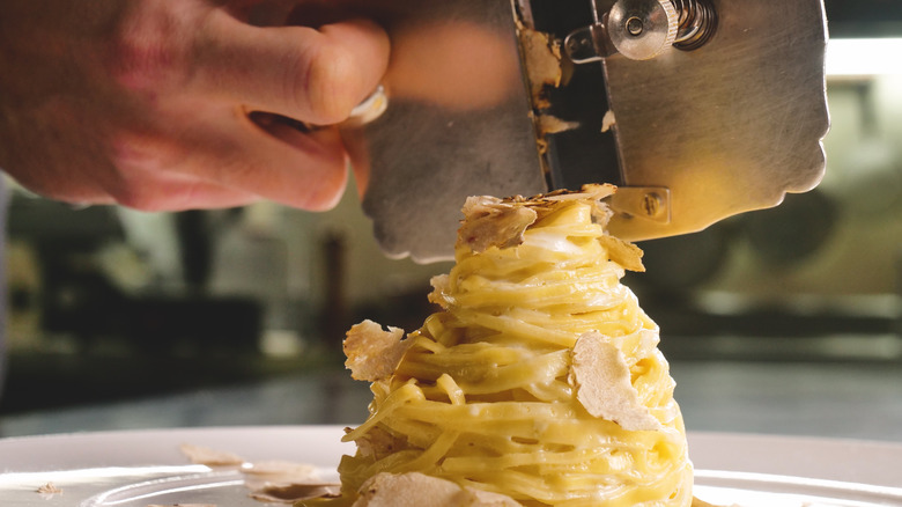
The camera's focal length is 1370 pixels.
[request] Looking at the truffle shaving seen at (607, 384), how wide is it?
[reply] Maybe 1.3 cm.
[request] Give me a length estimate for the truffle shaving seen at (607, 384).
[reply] That's around 2.5 cm.
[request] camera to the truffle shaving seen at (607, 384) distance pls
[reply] Depth: 31.5 cm.
